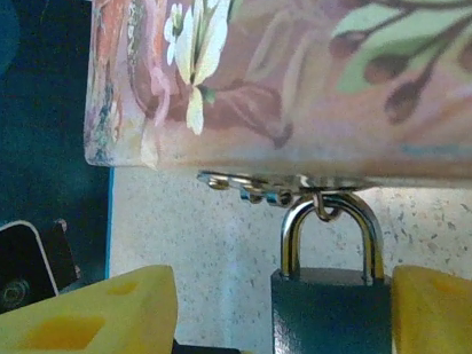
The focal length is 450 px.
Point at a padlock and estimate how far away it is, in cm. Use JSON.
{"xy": [332, 314], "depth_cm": 8.8}
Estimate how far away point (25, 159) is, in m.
0.598
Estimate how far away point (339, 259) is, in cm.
17.2
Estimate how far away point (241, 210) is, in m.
0.248
